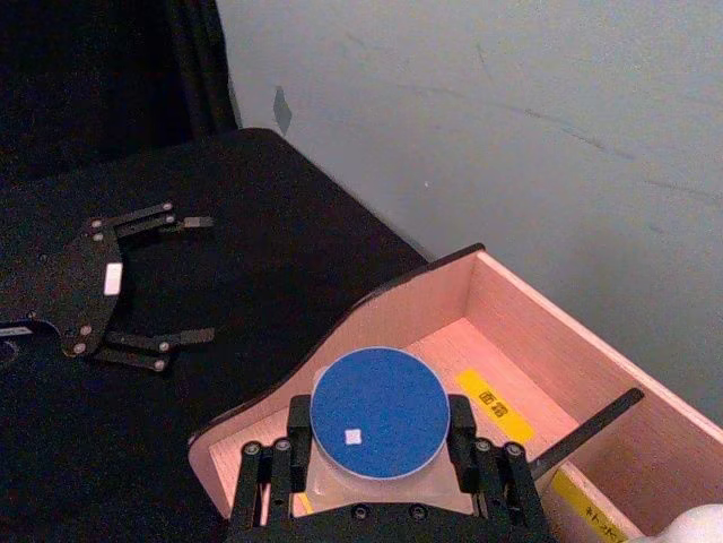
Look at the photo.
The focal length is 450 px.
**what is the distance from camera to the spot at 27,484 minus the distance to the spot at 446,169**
-9.9 centimetres

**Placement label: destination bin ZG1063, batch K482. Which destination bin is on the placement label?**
ZG1063

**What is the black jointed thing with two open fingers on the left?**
It is another robot gripper.

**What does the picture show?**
A gripper holds a round container over a wooden organizer with compartments, on a black surface beside a pale wall, with another robot gripper at the left.

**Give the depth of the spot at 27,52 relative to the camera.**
61.7 centimetres

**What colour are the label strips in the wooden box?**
Yellow

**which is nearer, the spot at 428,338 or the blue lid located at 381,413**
The blue lid located at 381,413

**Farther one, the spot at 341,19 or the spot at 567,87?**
The spot at 341,19

